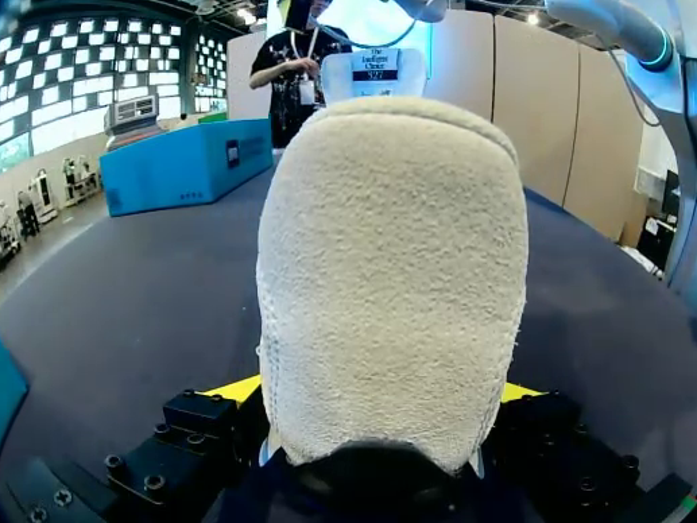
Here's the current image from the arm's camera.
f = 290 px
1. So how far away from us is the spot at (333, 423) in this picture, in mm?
That's 60 mm.
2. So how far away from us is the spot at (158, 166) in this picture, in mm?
That's 415 mm.
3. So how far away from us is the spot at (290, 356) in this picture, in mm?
That's 62 mm.
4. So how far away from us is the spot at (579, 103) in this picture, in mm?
That's 1508 mm.
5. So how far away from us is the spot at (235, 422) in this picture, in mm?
That's 69 mm.
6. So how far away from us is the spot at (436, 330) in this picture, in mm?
That's 56 mm.
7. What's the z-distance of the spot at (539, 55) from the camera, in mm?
Close to 1417 mm.
